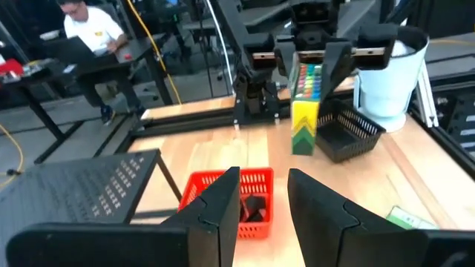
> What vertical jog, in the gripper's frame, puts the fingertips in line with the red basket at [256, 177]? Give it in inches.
The up/down move of the end effector in its own frame that lines it up with the red basket at [256, 177] is 6.2 in down.
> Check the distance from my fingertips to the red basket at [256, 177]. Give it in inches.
From the end effector fingertips to the red basket at [256, 177] it is 12.5 in.
